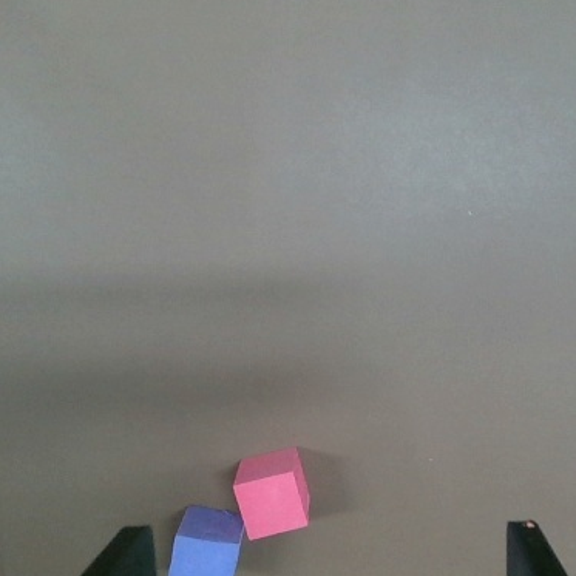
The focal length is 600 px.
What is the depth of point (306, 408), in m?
0.613
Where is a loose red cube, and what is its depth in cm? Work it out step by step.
Location: (272, 494)
Opposite edges: (262, 454), (282, 533)
Size in pixels = sqrt((282 - 262)^2 + (533 - 454)^2) = 81 px
Physical size ≈ 8.0 cm
Distance from the camera = focal length * physical size / size in pixels = 600 * 8.0 / 81 = 59.3 cm
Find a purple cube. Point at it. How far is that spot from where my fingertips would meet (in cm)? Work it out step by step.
Where the fingertips would meet: pixel (333, 530), depth ≈ 16.4 cm
Purple cube: pixel (206, 550), depth ≈ 57.8 cm
Forward = object depth - fingertip depth = 57.8 - 16.4 = 41.4 cm
Right of the fingertips ≈ -15.1 cm
Down from the fingertips ≈ 17.1 cm
Distance = sqrt(forward^2 + right^2 + down^2) = sqrt(41.4^2 + (-15.1)^2 + 17.1^2) = 47.3 cm
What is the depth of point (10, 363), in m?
0.595
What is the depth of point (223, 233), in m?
0.579
